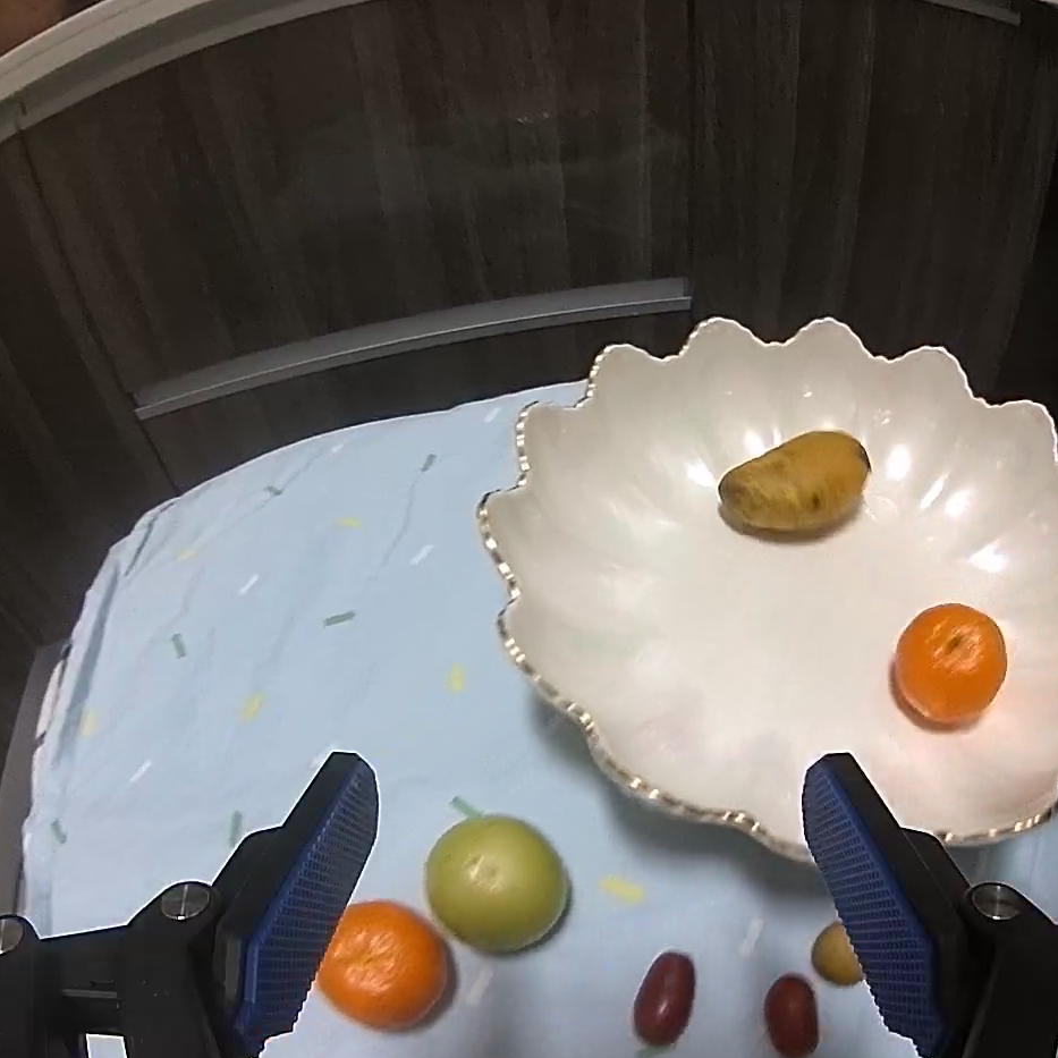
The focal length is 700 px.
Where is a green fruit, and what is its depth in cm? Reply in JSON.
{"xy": [497, 882], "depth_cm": 20.0}
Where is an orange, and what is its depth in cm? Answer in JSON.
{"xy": [950, 663], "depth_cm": 24.1}
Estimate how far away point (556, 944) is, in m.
0.22
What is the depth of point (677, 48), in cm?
45.2
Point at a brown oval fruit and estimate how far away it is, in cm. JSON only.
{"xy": [794, 482], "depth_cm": 30.8}
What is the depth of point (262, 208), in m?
0.49
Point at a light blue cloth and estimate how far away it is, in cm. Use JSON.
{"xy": [259, 627], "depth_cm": 31.5}
